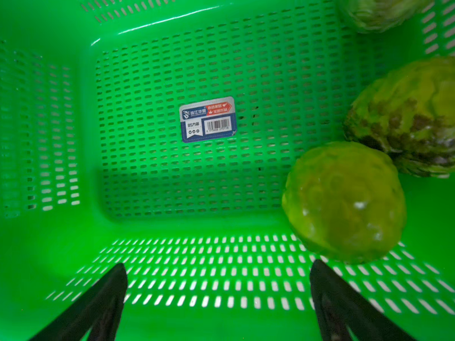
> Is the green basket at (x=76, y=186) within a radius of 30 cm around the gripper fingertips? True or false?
True
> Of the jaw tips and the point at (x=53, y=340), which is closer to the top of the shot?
The jaw tips
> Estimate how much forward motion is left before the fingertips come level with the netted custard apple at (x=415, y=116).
~47 mm
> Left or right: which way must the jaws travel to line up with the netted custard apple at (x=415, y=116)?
Right
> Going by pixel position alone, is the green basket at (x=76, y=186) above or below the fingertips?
Above
